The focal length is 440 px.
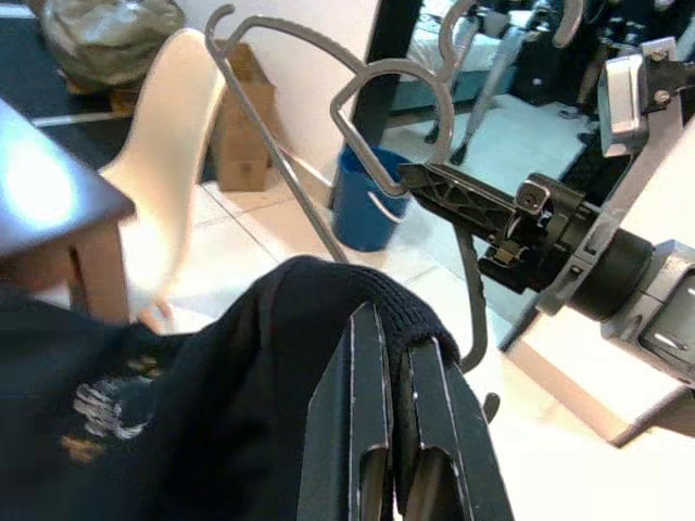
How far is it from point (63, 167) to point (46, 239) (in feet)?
0.38

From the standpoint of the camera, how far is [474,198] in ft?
0.70

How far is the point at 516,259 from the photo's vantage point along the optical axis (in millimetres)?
218

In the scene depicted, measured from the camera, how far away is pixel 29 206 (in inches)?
15.48

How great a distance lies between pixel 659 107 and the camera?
0.629 ft

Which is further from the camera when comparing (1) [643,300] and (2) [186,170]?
(2) [186,170]

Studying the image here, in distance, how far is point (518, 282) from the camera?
0.23m

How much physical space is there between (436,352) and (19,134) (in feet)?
1.84

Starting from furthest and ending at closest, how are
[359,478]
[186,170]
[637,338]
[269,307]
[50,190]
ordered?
[186,170], [50,190], [637,338], [269,307], [359,478]

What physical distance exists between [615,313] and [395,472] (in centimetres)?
18.9

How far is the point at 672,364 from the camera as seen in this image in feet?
0.66

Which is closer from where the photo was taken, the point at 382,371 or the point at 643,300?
the point at 382,371

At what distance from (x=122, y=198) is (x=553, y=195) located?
395 millimetres

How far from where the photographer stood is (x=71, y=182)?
433mm

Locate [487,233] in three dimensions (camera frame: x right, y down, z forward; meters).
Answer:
(0.069, -0.012, 0.219)

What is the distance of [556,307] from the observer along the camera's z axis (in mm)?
219

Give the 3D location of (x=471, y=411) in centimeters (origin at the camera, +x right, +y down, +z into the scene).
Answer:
(2.1, 2.6, 7.4)

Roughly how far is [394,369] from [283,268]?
8.3 centimetres

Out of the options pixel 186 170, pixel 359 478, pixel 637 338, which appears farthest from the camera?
pixel 186 170

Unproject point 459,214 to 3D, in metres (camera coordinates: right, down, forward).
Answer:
(0.055, -0.021, 0.220)

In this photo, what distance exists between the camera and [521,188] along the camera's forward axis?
20.3 cm

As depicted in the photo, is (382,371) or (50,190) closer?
(382,371)

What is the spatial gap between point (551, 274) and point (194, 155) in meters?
0.69
